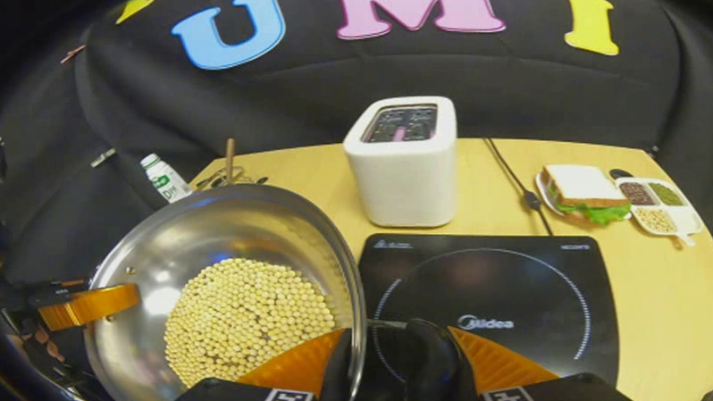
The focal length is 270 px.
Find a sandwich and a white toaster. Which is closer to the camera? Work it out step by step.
Sandwich: at (580, 195), depth: about 29.4 cm
White toaster: at (403, 161), depth: about 26.4 cm
Comparison: 26.4 < 29.4
Closer: white toaster
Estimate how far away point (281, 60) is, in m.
0.47
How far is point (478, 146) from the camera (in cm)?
48.7
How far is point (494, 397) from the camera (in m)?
0.06
